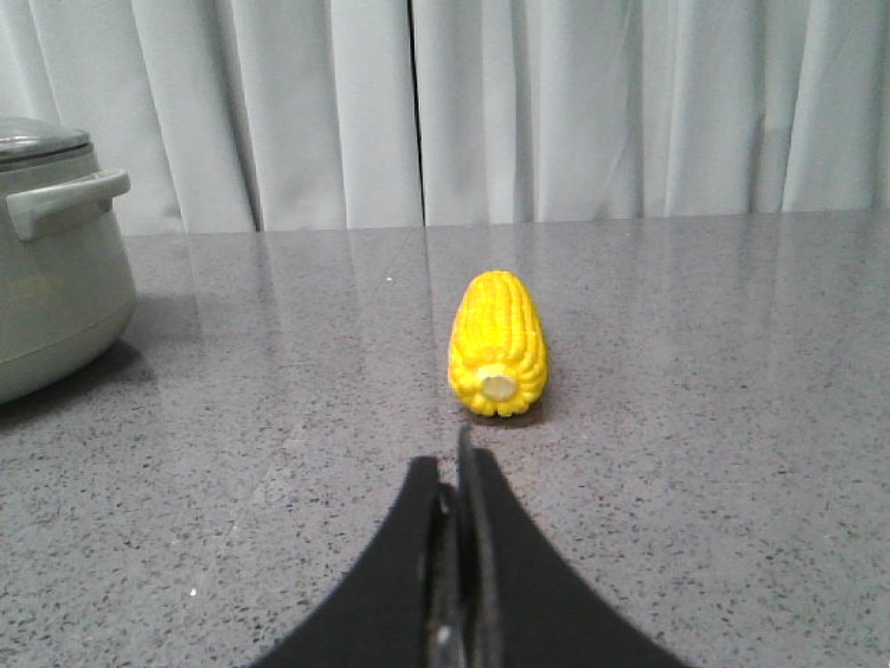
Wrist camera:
In order to be centred horizontally, the pot @ (56, 266) would have to be shifted to the right.
Direction to move the gripper sideways, toward the corn: right.
